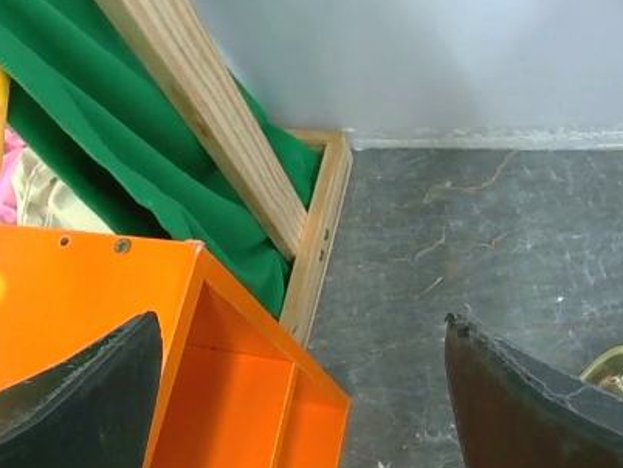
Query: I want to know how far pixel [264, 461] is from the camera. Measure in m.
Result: About 0.368m from the camera.
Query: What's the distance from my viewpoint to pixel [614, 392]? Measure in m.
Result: It's 0.466m away.
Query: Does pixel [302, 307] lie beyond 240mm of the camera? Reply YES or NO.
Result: YES
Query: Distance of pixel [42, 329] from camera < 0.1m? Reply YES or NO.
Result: NO
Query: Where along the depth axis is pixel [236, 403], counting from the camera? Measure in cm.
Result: About 39.0cm.
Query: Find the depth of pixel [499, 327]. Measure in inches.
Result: That's 21.7in.
